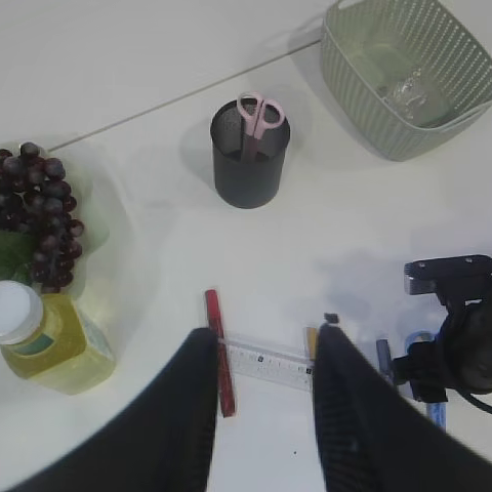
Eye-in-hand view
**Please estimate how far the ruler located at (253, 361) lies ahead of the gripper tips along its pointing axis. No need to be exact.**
34 cm

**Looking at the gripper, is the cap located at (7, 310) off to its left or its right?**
Left

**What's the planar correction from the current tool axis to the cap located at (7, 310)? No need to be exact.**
17 cm to the left, then 10 cm down

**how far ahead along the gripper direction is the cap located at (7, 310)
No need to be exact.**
19 cm

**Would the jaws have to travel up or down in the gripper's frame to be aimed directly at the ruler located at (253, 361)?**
Down

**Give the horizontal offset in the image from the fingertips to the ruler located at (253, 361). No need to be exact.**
1 cm to the left

